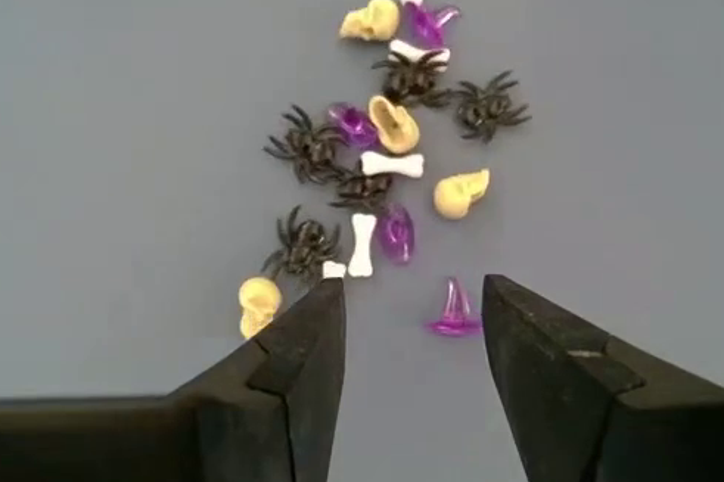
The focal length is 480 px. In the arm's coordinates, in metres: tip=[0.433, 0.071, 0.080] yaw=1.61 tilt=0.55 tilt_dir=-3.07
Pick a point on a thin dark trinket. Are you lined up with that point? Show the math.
Thin dark trinket: at (487, 112)
Spot straight below the gripper: (397, 314)
Offset right in the picture ≈ 0.037 m
Offset up in the picture ≈ 0.082 m
Picture right, in the arm's axes = (cos(yaw), sin(yaw)) = (cos(1.61), sin(1.61)) = (-0.039, 0.999)
Picture up, in the arm's axes = (-sin(yaw), cos(yaw)) = (-0.999, -0.039)
Move = offset right × picture right + offset up × picture up = 0.037 × (-0.039, 0.999) + 0.082 × (-0.999, -0.039) = (-0.083, 0.034) m
Goal = tip + move = (0.433, 0.071) + (-0.083, 0.034) = (0.350, 0.105) m
Distance to move = √((-0.083)² + 0.034²) = 0.090 m
Lined up (within 0.02 m)? 0.090 ≥ 0.02, so no
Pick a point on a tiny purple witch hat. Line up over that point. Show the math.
Tiny purple witch hat: at (453, 326)
Spot straight below the gripper: (397, 314)
Offset right in the picture ≈ 0.021 m
Offset up in the picture ≈ -0.004 m
Picture right, in the arm's axes = (cos(yaw), sin(yaw)) = (cos(1.61), sin(1.61)) = (-0.039, 0.999)
Picture up, in the arm's axes = (-sin(yaw), cos(yaw)) = (-0.999, -0.039)
Move = offset right × picture right + offset up × picture up = 0.021 × (-0.039, 0.999) + (-0.004) × (-0.999, -0.039) = (0.003, 0.021) m
Goal = tip + move = (0.433, 0.071) + (0.003, 0.021) = (0.436, 0.092) m
Distance to move = √(0.003² + 0.021²) = 0.021 m
Lined up already (within 0.02 m)? 0.021 ≥ 0.02, so no
